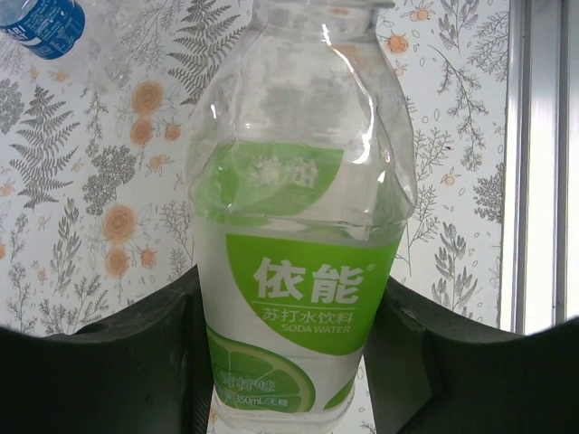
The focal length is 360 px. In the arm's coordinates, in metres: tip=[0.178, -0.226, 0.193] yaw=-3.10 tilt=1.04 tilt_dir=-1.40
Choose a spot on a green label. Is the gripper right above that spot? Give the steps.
Green label: at (317, 293)
Where the gripper would land: (289, 262)
Offset right in the image ≈ 0.022 m
Offset up in the image ≈ -0.010 m
Image right, in the arm's axes = (cos(yaw), sin(yaw)) = (cos(-3.10), sin(-3.10)) = (-0.999, -0.042)
Image up, in the arm's axes = (-sin(yaw), cos(yaw)) = (0.042, -0.999)
Move = offset right × image right + offset up × image up = 0.022 × (-0.999, -0.042) + (-0.010) × (0.042, -0.999) = (-0.022, 0.009) m
Goal = tip + move = (0.178, -0.226) + (-0.022, 0.009) = (0.156, -0.217) m
Distance to move = √((-0.022)² + 0.009²) = 0.024 m
Lined up (within 0.02 m)? 0.024 ≥ 0.02, so no
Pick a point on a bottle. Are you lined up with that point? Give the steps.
Bottle: at (300, 172)
Where the gripper would land: (289, 262)
Offset right in the image ≈ 0.019 m
Offset up in the image ≈ 0.019 m
Image right, in the arm's axes = (cos(yaw), sin(yaw)) = (cos(-3.10), sin(-3.10)) = (-0.999, -0.042)
Image up, in the arm's axes = (-sin(yaw), cos(yaw)) = (0.042, -0.999)
Move = offset right × image right + offset up × image up = 0.019 × (-0.999, -0.042) + 0.019 × (0.042, -0.999) = (-0.018, -0.020) m
Goal = tip + move = (0.178, -0.226) + (-0.018, -0.020) = (0.160, -0.246) m
Distance to move = √((-0.018)² + (-0.020)²) = 0.027 m
Lined up (within 0.02 m)? 0.027 ≥ 0.02, so no
